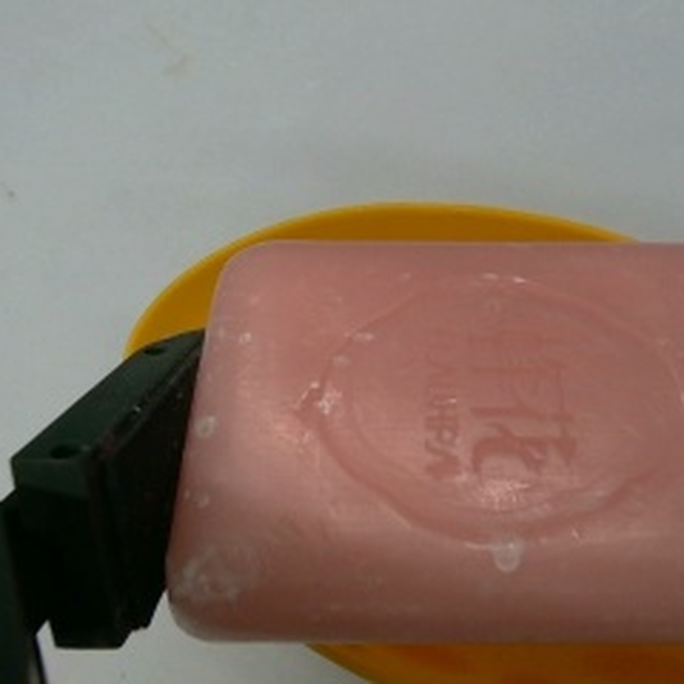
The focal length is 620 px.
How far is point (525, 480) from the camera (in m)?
0.07
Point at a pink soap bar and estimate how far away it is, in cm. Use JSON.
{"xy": [494, 460], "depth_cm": 7.0}
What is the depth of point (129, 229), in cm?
19.2
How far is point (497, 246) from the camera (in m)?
0.09
